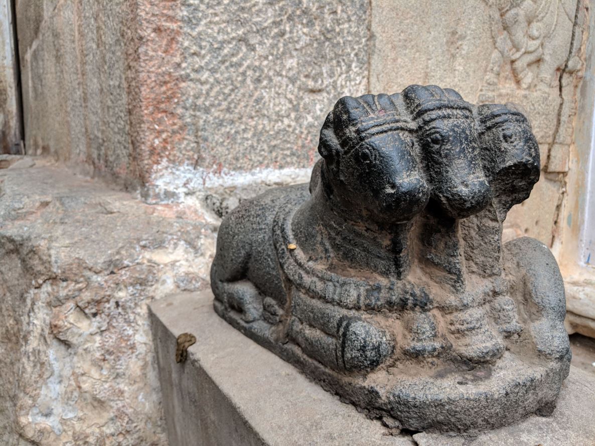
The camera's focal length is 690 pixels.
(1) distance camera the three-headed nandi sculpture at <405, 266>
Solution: 794 millimetres
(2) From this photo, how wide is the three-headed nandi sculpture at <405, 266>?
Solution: 380 millimetres
